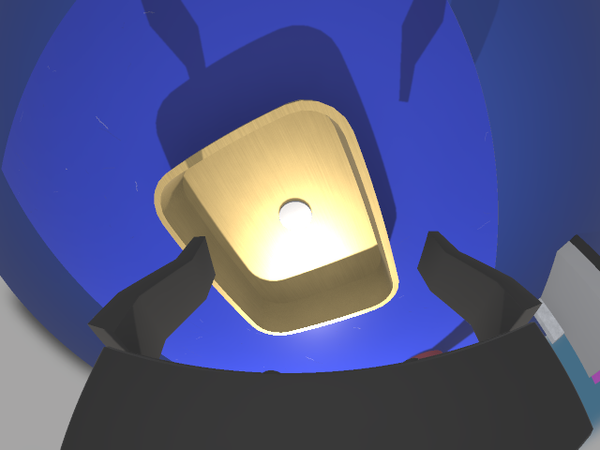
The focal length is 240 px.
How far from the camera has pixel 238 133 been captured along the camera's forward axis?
0.11 m

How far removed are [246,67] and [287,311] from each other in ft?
0.66

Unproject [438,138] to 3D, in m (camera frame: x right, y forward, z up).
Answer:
(0.100, 0.143, 0.063)

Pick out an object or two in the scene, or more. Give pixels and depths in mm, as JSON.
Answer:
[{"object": "tray", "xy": [253, 234], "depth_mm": 179}, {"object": "coin", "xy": [295, 215], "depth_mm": 169}]

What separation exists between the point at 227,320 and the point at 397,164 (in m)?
0.23

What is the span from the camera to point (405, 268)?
0.20 m

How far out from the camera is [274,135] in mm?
141

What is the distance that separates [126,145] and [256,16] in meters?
0.13

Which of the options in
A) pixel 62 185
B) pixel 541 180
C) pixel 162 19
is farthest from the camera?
pixel 541 180

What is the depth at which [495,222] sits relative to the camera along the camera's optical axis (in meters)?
0.18

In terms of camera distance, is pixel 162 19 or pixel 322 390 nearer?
pixel 322 390

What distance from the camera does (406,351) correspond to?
296mm

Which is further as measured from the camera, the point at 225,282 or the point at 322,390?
the point at 225,282

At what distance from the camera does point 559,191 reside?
0.84 meters

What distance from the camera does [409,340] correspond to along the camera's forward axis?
0.916 feet

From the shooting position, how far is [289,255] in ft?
0.62

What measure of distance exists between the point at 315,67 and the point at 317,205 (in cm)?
9.4

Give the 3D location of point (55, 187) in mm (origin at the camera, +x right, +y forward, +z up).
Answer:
(-257, 151, 40)
